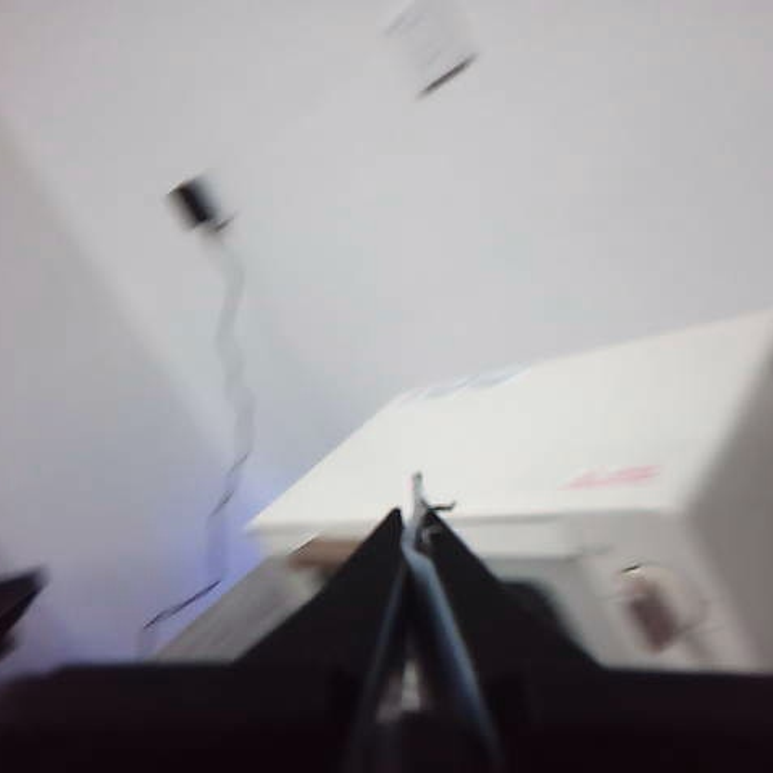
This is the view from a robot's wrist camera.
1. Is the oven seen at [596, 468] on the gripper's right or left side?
right
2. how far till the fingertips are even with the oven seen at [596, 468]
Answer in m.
0.211 meters
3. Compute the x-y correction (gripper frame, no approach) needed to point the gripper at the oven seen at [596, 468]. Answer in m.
right 0.092 meters; down 0.100 meters
